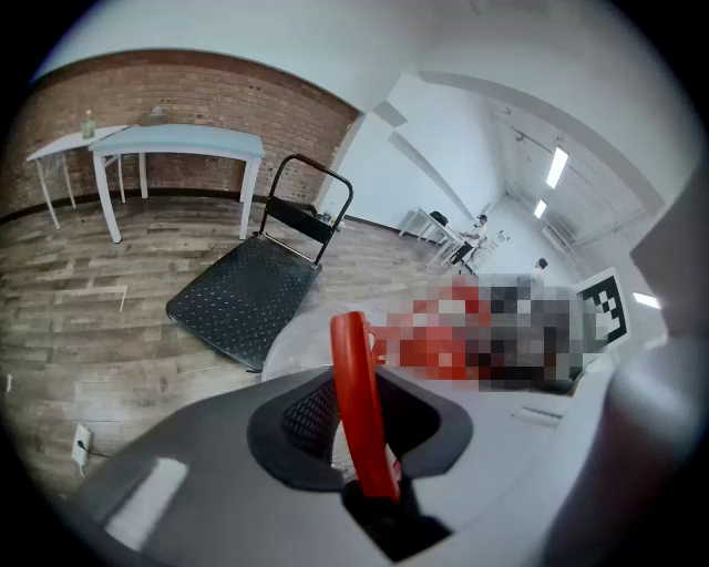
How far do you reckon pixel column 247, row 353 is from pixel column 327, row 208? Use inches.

72.1 in

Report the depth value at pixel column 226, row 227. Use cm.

124.7 cm

